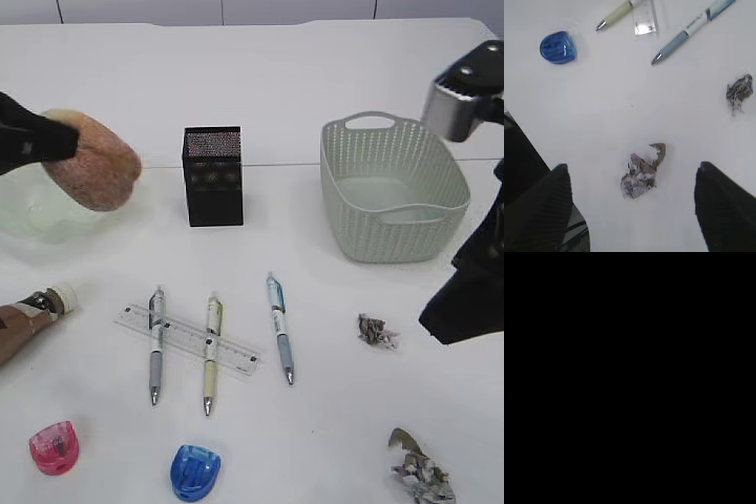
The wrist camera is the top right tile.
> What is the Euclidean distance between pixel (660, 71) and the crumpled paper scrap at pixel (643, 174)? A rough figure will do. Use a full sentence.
Measured in 3D, the distance from pixel (660, 71) to the crumpled paper scrap at pixel (643, 174) is 0.13 meters.
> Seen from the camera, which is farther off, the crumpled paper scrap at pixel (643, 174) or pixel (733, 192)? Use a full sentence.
Of the crumpled paper scrap at pixel (643, 174) and pixel (733, 192), the one with the larger depth is the crumpled paper scrap at pixel (643, 174).
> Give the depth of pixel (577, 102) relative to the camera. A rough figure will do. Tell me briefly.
Pixel (577, 102) appears at a camera distance of 0.33 meters.
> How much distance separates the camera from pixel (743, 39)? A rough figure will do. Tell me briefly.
Pixel (743, 39) is at a depth of 0.31 meters.
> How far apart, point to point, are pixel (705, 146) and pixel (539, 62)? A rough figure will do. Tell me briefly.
Straight-line distance, pixel (705, 146) to pixel (539, 62): 0.24 meters.
